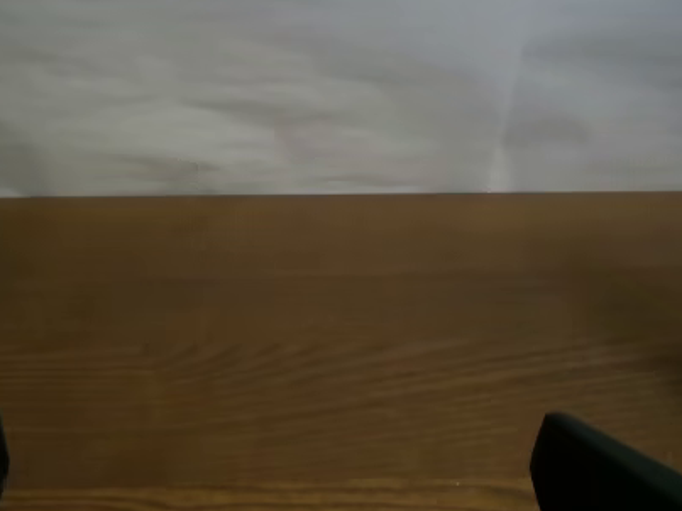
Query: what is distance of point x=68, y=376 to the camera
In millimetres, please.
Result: about 377 millimeters
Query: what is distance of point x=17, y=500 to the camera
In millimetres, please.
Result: about 294 millimeters
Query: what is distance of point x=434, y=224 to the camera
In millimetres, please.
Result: about 613 millimeters
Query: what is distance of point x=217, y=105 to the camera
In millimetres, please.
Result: about 591 millimeters
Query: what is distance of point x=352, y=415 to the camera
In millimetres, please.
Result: about 373 millimeters
